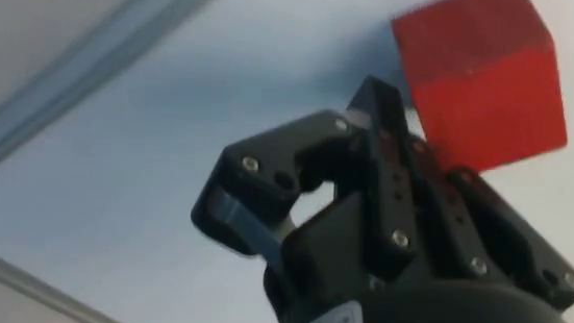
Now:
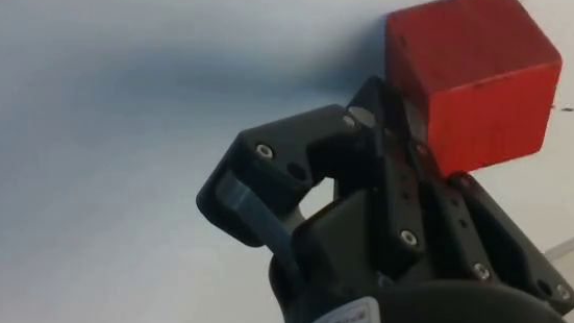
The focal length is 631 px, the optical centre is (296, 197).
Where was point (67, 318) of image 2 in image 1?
[233, 291]
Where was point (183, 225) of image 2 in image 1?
hidden
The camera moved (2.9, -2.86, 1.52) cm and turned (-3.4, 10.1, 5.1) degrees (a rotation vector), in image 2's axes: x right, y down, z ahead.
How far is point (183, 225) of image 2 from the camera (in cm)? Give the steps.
In image 1: hidden, so can't triangulate
Depth ≈ 33.3 cm
